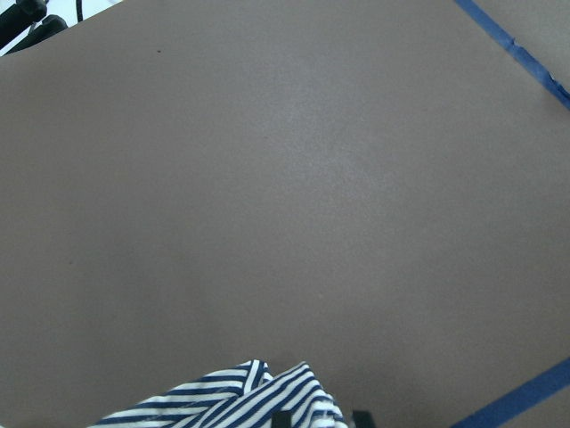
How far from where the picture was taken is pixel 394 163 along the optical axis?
0.848ft

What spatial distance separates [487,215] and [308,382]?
13.7 centimetres

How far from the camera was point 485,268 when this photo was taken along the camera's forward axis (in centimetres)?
22.4

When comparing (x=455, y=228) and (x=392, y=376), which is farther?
(x=455, y=228)

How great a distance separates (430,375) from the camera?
208 mm

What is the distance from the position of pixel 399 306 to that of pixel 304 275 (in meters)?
0.06

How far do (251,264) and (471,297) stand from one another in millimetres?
124

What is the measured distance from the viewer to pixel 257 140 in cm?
28.3

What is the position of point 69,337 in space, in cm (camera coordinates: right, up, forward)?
(-13.1, -7.6, 24.9)

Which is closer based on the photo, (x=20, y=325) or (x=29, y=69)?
(x=20, y=325)

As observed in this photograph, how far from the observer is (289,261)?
0.804 feet

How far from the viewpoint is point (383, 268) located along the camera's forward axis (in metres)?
0.23

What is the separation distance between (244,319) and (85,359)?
0.320 feet

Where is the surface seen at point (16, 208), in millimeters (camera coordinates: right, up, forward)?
(-193, 3, 294)

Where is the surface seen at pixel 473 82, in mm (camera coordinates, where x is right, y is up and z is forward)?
(124, 86, 272)

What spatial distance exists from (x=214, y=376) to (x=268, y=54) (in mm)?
228

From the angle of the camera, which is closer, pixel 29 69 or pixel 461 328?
pixel 461 328

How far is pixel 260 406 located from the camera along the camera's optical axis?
19.8 centimetres

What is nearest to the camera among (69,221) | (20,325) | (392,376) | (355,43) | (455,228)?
(392,376)

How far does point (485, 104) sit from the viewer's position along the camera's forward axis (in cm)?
26.4

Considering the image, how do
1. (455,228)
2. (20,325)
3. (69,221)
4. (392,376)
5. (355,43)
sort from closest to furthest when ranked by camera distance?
1. (392,376)
2. (455,228)
3. (20,325)
4. (69,221)
5. (355,43)

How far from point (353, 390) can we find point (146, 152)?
0.21 m

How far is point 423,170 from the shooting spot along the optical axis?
253mm
